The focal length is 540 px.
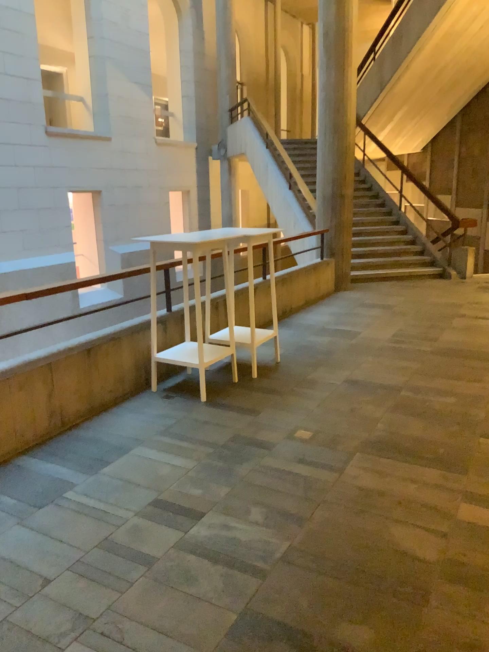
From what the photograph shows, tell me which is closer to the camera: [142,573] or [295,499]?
[142,573]

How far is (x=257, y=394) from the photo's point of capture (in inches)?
161

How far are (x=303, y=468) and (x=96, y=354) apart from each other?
169 centimetres

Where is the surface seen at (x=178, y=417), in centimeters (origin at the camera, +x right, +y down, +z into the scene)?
(-44, 67, 370)

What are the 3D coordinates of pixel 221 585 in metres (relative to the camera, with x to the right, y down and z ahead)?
(-0.09, 1.04, 2.13)

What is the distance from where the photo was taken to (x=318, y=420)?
11.9 ft

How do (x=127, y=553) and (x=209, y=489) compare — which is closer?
(x=127, y=553)

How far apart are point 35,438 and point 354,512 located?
77.7 inches

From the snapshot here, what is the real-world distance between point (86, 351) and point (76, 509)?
4.34ft

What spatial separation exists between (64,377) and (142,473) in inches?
37.9

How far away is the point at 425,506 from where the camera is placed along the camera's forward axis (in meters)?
2.61

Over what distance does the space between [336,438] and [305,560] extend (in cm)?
118

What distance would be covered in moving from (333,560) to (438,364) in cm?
279

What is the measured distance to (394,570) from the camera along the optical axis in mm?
2191

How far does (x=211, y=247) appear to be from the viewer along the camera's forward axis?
159 inches

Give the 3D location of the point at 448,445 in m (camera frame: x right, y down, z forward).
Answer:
(1.21, 0.75, 3.21)

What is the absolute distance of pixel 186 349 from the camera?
13.9ft

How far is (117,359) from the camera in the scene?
4039 millimetres

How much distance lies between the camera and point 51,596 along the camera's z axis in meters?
2.09

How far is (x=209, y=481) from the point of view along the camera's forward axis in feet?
9.53
